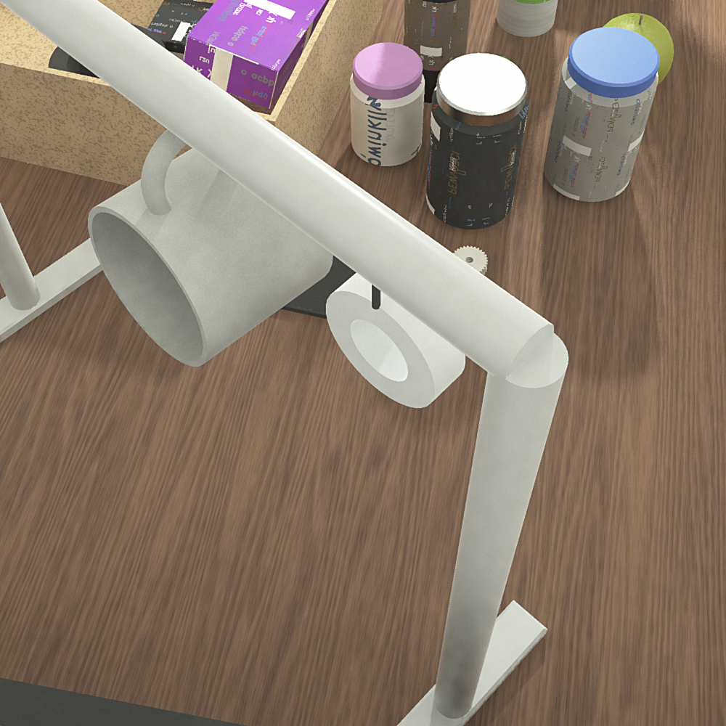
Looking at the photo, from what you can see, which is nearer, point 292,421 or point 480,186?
point 292,421

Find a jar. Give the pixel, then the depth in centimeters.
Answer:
(475, 140), 81.5 centimeters

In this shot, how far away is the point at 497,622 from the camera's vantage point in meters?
0.70

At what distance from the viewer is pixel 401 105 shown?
0.89 m

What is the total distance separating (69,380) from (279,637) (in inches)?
10.88

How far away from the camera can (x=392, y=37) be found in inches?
41.54

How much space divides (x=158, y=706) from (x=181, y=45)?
629 millimetres

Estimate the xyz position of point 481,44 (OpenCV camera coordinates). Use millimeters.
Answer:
(120, -323, 1047)

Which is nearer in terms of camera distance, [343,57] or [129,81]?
[129,81]

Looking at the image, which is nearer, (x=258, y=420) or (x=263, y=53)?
(x=258, y=420)

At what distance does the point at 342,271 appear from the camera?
0.88 metres

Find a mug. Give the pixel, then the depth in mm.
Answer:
(202, 250), 441 mm

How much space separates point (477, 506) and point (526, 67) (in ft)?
2.35

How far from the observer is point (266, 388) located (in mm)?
821

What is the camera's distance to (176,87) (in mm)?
396

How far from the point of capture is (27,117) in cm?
90.8

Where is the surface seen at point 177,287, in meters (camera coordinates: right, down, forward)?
(-0.093, -0.038, 0.520)

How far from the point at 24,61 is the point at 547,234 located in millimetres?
552

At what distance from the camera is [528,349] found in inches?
13.19
